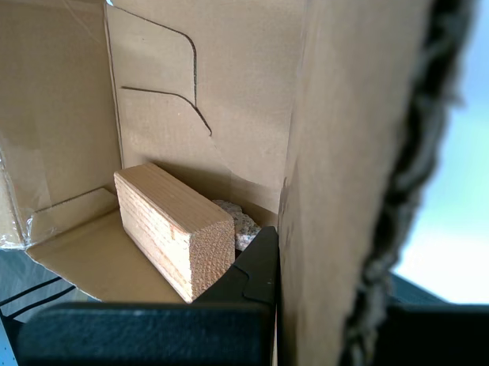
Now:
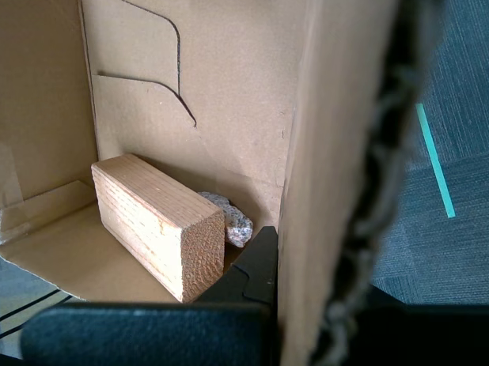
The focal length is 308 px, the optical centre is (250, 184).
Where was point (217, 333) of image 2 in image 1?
on the gripper
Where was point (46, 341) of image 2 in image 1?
on the gripper
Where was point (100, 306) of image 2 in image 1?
on the gripper
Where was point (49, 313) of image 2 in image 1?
on the gripper
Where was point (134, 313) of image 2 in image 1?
on the gripper
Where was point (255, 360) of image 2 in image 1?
on the gripper
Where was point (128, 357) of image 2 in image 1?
on the gripper
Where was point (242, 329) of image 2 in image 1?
on the gripper
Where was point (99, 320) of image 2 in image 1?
on the gripper
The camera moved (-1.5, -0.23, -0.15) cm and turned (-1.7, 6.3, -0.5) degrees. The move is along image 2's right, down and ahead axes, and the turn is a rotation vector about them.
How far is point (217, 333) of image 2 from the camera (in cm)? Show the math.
Same point in image 1: it moves with the camera, so can't triangulate
Estimated depth: about 3.4 cm
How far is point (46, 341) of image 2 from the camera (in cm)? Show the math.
Same point in image 1: it moves with the camera, so can't triangulate
Estimated depth: about 3.4 cm
